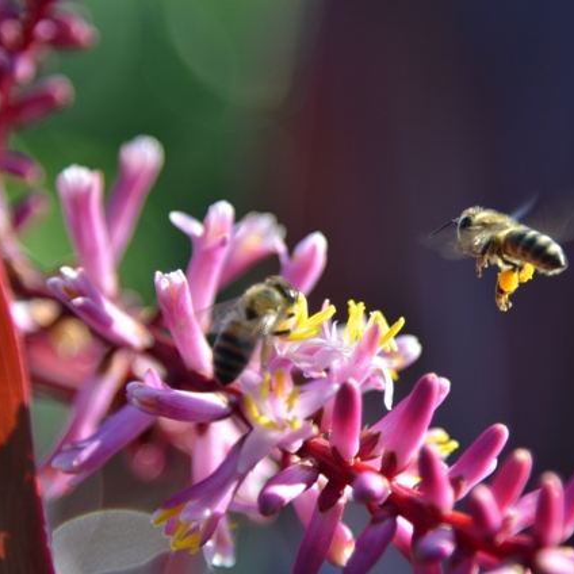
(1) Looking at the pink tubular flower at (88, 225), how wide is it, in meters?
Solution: 0.004 meters
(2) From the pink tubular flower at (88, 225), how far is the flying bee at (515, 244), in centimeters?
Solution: 4.6 centimeters
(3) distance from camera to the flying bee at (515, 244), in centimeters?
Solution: 13.3 centimeters
